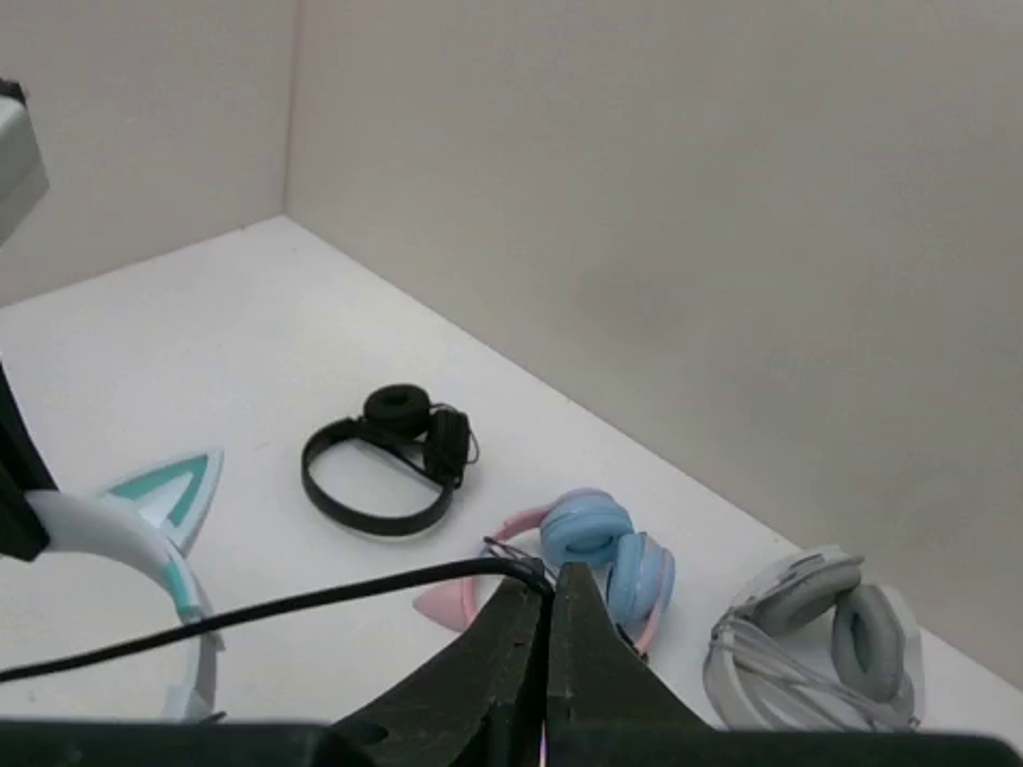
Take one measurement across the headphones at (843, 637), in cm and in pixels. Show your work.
Real size: about 19.2 cm
Endpoints: (712, 637), (919, 637)
Size in the image = 919 - 712 = 207 px
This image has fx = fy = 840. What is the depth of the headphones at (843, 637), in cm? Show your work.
Distance from the camera = focal length * real size / size in the image = 840 * 19.2 / 207 = 77.9 cm
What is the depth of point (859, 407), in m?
0.822
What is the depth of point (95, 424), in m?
0.765
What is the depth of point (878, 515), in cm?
86.9
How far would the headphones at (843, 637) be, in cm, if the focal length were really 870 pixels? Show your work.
Distance from the camera = focal length * real size / size in the image = 870 * 19.2 / 207 = 80.7 cm
